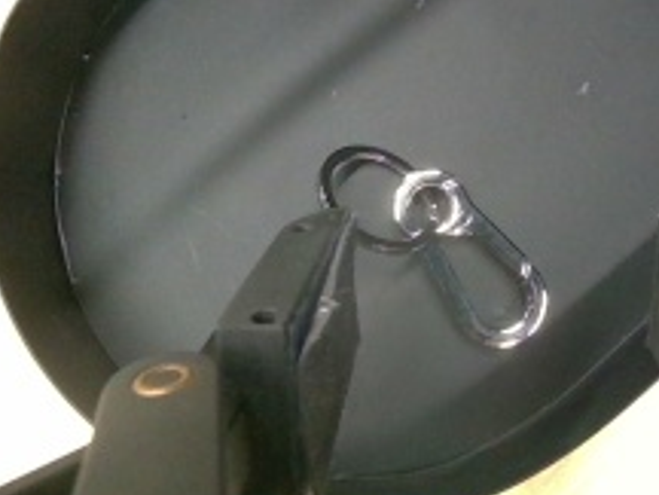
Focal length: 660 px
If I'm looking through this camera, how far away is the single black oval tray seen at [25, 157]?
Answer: around 0.161 metres
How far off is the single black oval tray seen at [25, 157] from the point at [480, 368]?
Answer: around 0.115 metres
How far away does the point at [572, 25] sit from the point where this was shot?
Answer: around 0.165 metres
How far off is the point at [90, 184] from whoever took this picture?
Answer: around 0.171 metres
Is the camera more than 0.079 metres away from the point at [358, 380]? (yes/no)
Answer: yes
